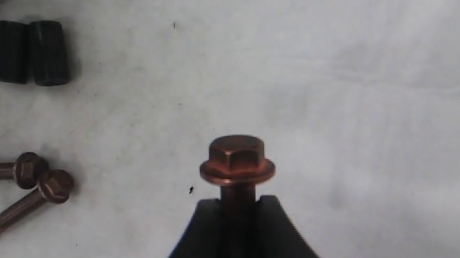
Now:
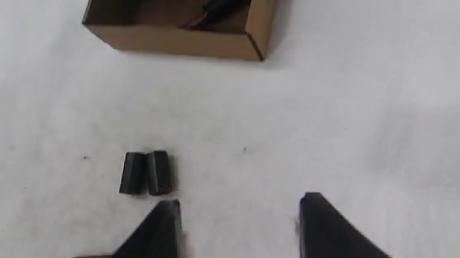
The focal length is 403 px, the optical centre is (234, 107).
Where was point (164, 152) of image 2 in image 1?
[57, 23]
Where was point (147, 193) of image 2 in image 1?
[33, 82]
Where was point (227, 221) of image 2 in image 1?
[148, 123]
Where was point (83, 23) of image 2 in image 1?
out of view
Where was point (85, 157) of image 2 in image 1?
out of view
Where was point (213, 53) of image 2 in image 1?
out of view
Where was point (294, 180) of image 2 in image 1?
[242, 70]
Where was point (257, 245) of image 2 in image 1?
[188, 154]
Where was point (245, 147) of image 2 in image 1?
[176, 22]
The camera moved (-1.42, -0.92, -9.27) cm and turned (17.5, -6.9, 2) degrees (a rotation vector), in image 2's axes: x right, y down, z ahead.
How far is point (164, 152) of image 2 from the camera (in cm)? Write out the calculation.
In image 1: (57, 23)
Lens distortion: small
With the camera's turn undone = (57, 23) rotated by (-17.5, 6.9, -2) degrees = (114, 154)
Parallax in x = 114 - 164 = -50 px
Pixels from centre = 114 - 234 = -120 px
Depth = (focal length * move right - pixels from centre * move ahead) / parallax = (403 * (-1.42) - (-120) * (-9.27)) / (-50) = (-572.26 - 1112.4) / (-50) = -1684.66 / (-50) = 33.7 cm
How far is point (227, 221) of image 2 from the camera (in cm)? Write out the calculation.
In image 1: (148, 123)
Lens distortion: small
With the camera's turn undone = (148, 123) rotated by (-17.5, 6.9, -2) degrees = (197, 253)
Parallax in y = 253 - 221 = 32 px
Pixels from centre = 253 - 107 = 146 px
Depth = (focal length * move down - pixels from centre * move ahead) / parallax = (403 * (-0.92) - 146 * (-9.27)) / 32 = (-370.76 - (-1353.42)) / 32 = 982.66 / 32 = 30.7 cm
